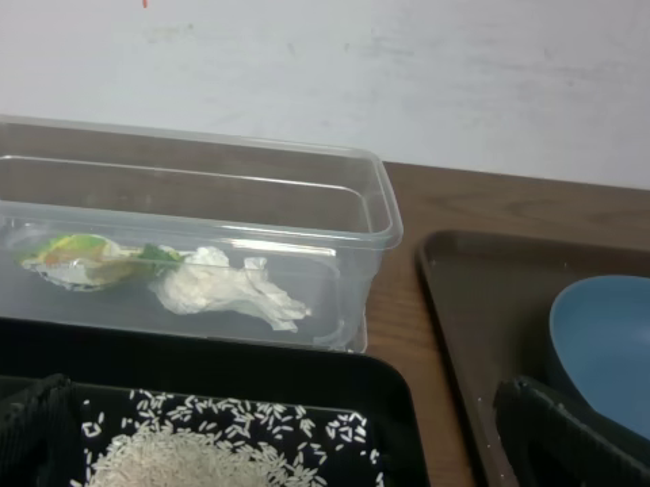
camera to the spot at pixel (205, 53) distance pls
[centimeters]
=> Maybe 52.7 cm.
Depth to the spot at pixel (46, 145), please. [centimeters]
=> 33.6 cm from the camera.
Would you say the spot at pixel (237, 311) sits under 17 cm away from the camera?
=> No
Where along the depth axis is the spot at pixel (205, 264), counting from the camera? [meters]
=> Close to 0.267 m.
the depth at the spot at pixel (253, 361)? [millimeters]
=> I'd say 252 mm.
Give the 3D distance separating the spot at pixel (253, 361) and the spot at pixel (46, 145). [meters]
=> roughly 0.250 m
